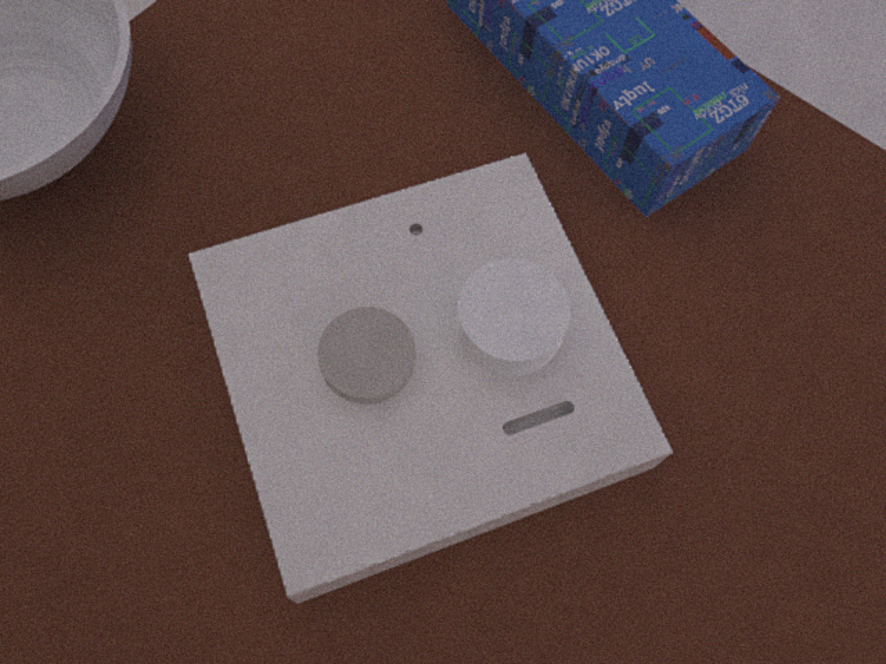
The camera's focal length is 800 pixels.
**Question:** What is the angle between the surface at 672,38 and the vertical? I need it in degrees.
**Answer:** 90°.

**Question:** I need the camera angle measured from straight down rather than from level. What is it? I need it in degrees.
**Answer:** 23°.

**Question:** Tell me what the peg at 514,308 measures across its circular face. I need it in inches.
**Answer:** 1.6in.

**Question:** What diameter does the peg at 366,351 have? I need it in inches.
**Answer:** 1.4in.

